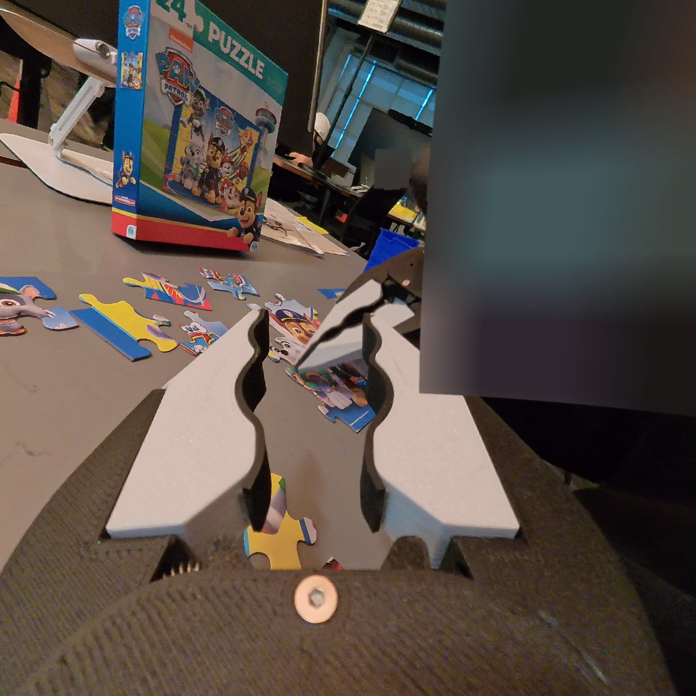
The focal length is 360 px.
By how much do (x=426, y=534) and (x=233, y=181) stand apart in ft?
1.454

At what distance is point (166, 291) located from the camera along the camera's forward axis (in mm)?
309

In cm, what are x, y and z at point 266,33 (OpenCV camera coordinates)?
(-10.7, -40.1, 46.3)

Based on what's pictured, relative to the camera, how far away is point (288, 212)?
3.052 ft

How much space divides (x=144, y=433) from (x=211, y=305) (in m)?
0.276

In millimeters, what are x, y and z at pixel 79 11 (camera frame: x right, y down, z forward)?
(-230, -286, 296)

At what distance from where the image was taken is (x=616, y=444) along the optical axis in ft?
1.025

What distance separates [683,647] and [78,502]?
291mm

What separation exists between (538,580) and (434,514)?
0.057 ft

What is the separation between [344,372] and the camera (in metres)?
0.356

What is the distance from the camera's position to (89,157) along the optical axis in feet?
1.598

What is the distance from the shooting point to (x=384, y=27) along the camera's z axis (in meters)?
2.297

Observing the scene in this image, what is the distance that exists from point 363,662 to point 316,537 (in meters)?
0.158

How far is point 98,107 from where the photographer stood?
387.6 cm

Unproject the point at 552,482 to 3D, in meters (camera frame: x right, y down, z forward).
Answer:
(0.040, 0.027, 0.074)

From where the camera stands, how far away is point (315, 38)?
53.8 cm

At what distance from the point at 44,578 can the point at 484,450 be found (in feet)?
0.269

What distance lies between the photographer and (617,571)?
6.0 cm
